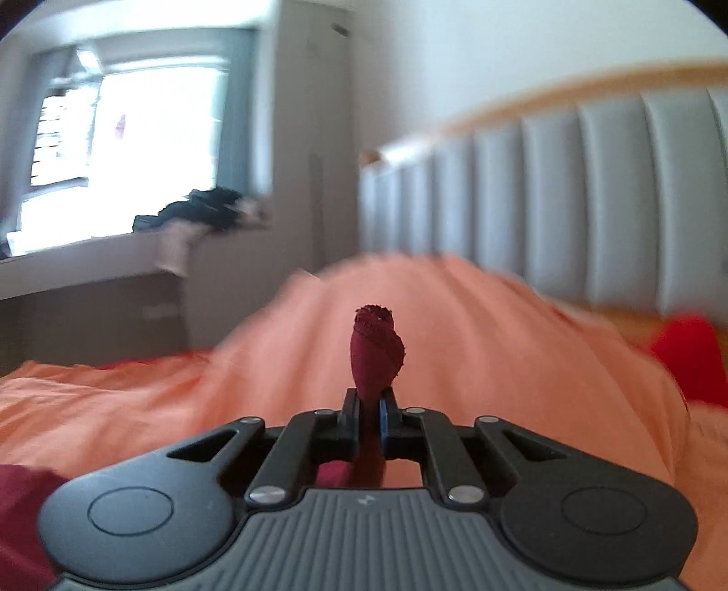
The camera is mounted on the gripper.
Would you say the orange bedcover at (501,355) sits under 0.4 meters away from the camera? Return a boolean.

true

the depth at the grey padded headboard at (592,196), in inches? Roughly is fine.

21 inches

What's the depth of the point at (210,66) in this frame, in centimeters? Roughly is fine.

184 centimeters

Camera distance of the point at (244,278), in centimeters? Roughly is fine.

163 centimeters

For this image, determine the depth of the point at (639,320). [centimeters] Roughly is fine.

46 centimeters

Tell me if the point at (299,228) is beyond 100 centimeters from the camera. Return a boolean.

true

